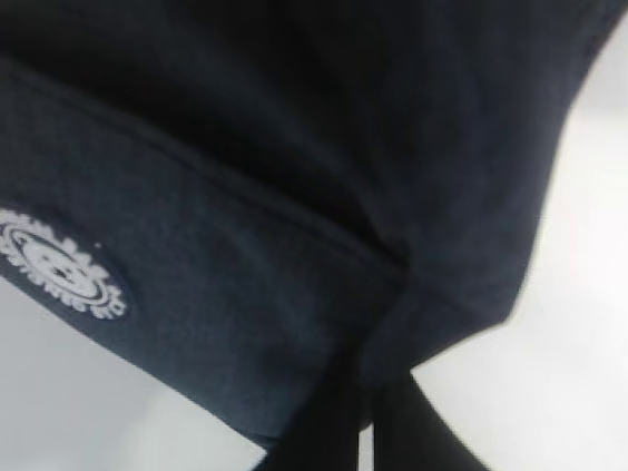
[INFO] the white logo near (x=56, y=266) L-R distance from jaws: 0.067m to the left
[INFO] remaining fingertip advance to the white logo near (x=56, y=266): 0.009m
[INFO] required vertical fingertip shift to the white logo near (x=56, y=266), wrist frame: 0.030m up
